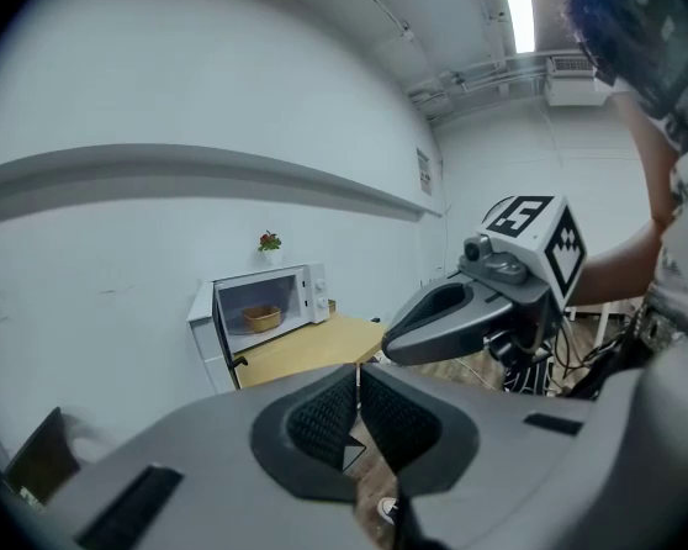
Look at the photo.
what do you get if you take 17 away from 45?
28
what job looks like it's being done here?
Someone seems to be using hand-held grippers to put a basket into a microwave or take it out.
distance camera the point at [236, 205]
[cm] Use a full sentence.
The camera sees the point at [236, 205] at a depth of 80.0cm.
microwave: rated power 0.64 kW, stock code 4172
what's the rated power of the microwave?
The microwave's rated power is 0.64 kW.
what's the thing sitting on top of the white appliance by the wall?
a small potted plant
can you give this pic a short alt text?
A gripper's view of an open microwave with a basket inside, in a white-walled room.
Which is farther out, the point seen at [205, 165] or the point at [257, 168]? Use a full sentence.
Ranking the point seen at [205, 165] and the point at [257, 168] by depth, the farther comes out as the point at [257, 168].
